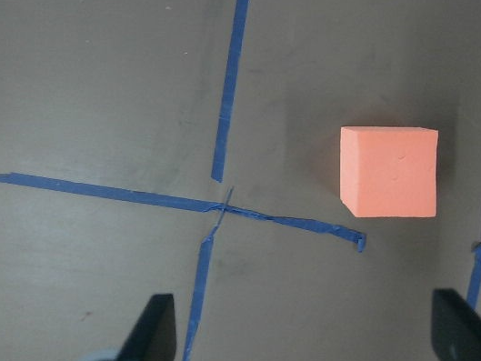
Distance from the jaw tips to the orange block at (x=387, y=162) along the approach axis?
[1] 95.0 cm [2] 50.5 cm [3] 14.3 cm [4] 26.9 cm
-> [3] 14.3 cm
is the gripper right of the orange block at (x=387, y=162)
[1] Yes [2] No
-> [2] No
